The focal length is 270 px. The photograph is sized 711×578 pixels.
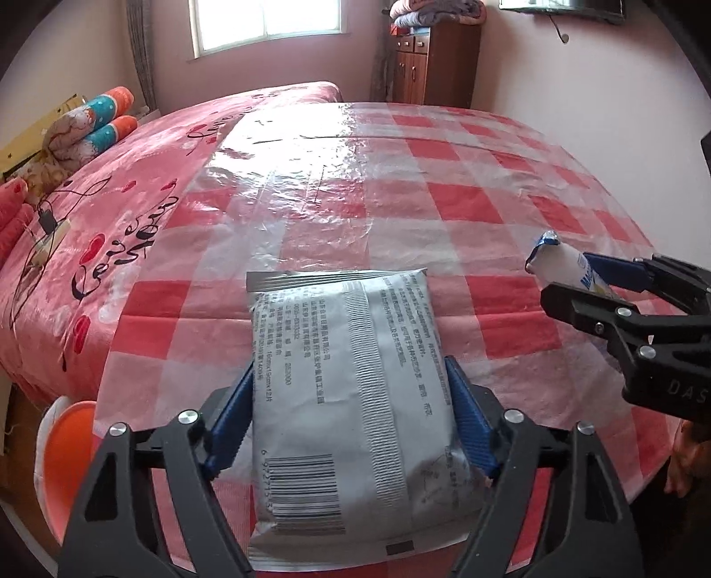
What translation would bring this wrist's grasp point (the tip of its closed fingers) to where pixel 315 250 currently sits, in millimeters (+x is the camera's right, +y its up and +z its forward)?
(-22, 60, 38)

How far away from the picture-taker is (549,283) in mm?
112

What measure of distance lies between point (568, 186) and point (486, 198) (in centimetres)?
17.7

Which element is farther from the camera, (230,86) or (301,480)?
(230,86)

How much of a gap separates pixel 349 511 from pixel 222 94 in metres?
2.927

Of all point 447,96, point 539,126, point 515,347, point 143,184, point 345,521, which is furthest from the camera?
point 447,96

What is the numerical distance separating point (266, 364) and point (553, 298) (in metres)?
0.134

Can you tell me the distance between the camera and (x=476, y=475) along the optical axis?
0.072 metres

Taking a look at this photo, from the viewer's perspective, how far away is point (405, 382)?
9.4 cm

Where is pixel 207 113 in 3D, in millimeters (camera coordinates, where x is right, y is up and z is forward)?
(-652, 799, 916)

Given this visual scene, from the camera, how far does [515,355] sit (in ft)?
0.405

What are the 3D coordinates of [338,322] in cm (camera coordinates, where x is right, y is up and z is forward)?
(-0.5, -1.3, 11.2)

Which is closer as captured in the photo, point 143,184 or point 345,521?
point 345,521

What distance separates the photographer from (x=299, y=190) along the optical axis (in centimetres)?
21.3

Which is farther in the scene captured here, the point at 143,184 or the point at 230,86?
the point at 230,86

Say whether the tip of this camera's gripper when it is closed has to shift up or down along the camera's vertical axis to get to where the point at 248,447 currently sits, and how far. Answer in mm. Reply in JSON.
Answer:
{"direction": "down", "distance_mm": 33}

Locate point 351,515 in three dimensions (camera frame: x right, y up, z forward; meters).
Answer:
(0.000, -0.072, 0.065)

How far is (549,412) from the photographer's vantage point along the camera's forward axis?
0.102 m

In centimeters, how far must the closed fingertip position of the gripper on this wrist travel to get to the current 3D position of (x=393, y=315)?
3.4

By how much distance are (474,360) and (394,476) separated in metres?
0.074

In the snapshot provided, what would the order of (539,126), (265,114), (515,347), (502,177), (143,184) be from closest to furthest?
(515,347) → (502,177) → (265,114) → (143,184) → (539,126)

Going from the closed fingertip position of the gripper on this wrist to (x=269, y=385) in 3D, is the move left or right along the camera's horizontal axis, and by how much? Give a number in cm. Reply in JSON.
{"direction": "left", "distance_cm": 3.0}

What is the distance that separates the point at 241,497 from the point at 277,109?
1.657 feet

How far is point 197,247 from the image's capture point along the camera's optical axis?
0.563 feet

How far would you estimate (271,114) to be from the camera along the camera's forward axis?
366 mm

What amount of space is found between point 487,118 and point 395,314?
1.654 feet

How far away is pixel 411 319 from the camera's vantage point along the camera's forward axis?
0.112 metres
